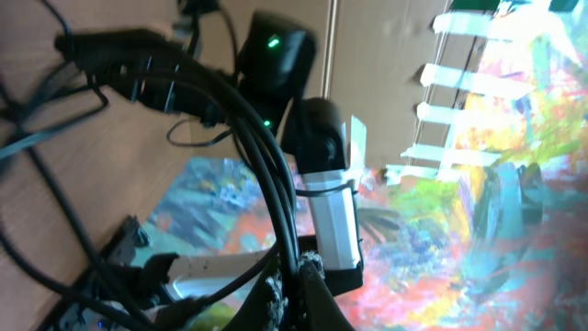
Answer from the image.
1. which of pixel (220, 205) and pixel (18, 22) does the camera see from farther away
Pixel (220, 205)
2. which of pixel (130, 36) and pixel (414, 52) does the camera see from farther away
Pixel (414, 52)
3. which of pixel (20, 222) and pixel (492, 159) does the camera see from farther away
Pixel (492, 159)
